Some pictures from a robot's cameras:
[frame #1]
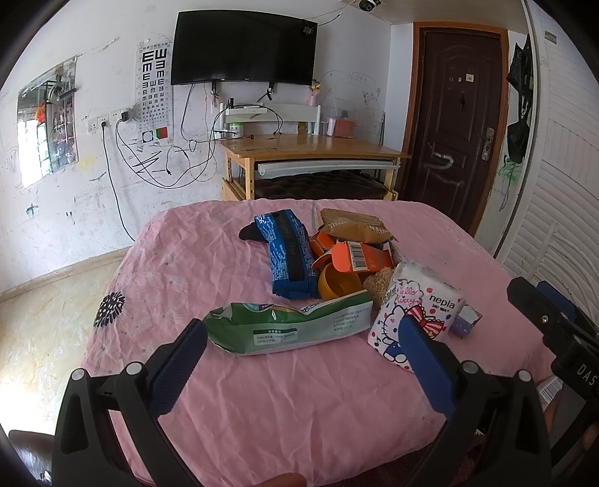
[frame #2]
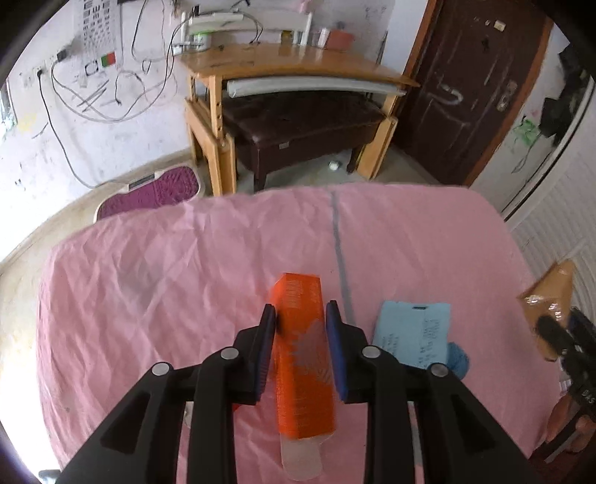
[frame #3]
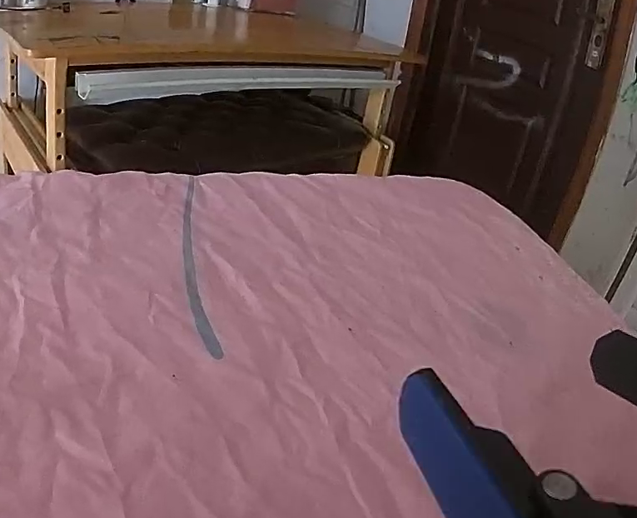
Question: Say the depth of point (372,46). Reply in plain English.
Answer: The camera is 143 centimeters from point (372,46).

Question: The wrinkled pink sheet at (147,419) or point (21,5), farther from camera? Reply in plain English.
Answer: It would be point (21,5).

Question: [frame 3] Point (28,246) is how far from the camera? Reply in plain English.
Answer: 25 centimeters.

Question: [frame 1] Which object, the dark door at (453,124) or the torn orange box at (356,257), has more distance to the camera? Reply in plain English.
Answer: I think the dark door.

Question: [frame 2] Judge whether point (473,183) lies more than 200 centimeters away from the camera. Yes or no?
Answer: no

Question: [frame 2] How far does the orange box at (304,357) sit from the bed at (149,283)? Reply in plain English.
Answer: Best guess: 11 centimeters.

